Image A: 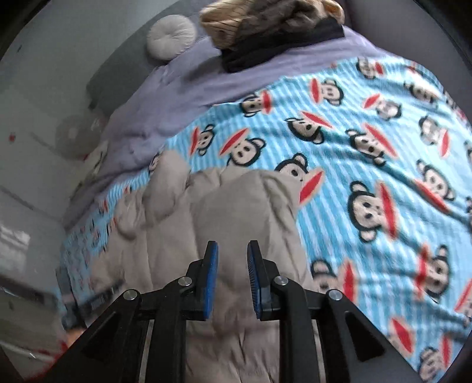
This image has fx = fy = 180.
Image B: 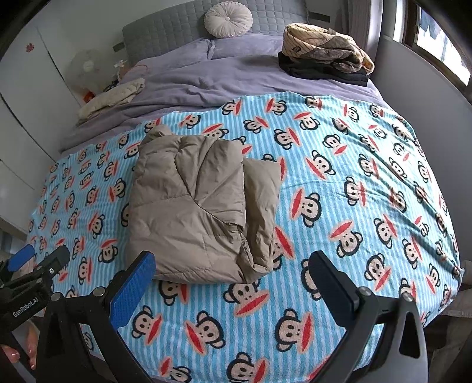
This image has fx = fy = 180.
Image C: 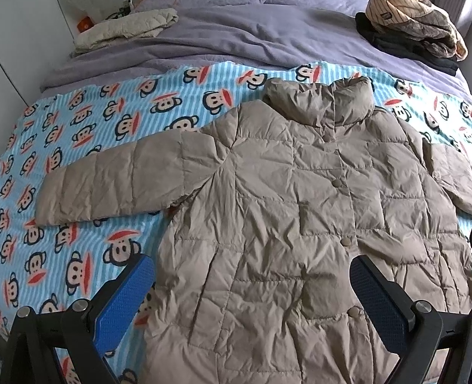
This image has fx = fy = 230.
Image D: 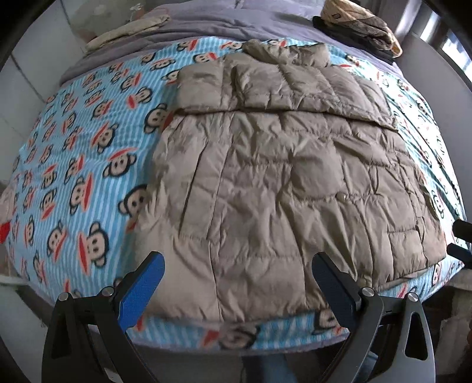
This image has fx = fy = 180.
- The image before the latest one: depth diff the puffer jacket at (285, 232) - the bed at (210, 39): -295 mm
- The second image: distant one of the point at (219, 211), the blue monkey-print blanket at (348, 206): the blue monkey-print blanket at (348, 206)
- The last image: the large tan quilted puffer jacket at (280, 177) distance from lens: 243 mm
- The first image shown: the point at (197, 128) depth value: 391 mm
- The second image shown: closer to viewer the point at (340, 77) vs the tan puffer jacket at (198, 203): the tan puffer jacket at (198, 203)
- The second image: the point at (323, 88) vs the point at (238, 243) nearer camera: the point at (238, 243)
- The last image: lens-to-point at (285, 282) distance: 179 mm
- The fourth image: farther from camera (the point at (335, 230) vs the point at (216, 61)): the point at (216, 61)
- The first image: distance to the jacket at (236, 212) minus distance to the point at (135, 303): 142 mm
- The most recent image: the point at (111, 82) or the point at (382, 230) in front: the point at (382, 230)
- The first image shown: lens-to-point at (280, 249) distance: 172 mm
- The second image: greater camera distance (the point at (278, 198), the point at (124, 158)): the point at (124, 158)
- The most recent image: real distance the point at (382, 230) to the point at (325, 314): 136 mm
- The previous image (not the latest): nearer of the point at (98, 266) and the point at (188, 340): the point at (188, 340)
